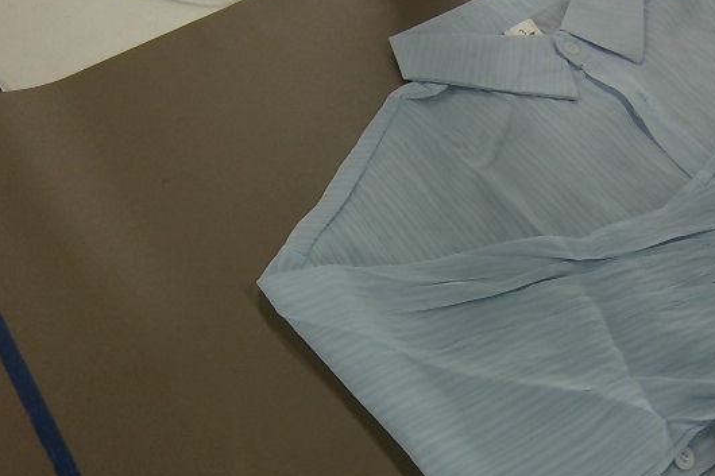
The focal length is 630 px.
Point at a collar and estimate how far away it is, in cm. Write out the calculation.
Position in the image: (462, 49)
Opposite edges: (391, 42), (644, 42)
Size in the image = 644 - 391 = 253 px
True size ≈ 18.6 cm
Distance = focal length · true size / size in the image = 630 · 18.6 / 253 = 46.3 cm
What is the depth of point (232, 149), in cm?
40.7
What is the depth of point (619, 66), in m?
0.452
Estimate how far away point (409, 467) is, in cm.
32.5
